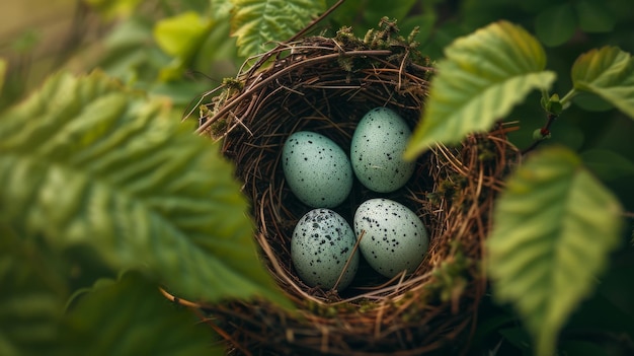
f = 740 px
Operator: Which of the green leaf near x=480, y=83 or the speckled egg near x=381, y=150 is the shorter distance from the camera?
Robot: The green leaf
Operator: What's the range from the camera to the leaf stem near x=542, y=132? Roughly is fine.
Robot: 223 mm
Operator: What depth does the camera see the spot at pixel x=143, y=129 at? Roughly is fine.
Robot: 180 mm
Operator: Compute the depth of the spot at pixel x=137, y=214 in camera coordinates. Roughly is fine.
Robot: 174 mm
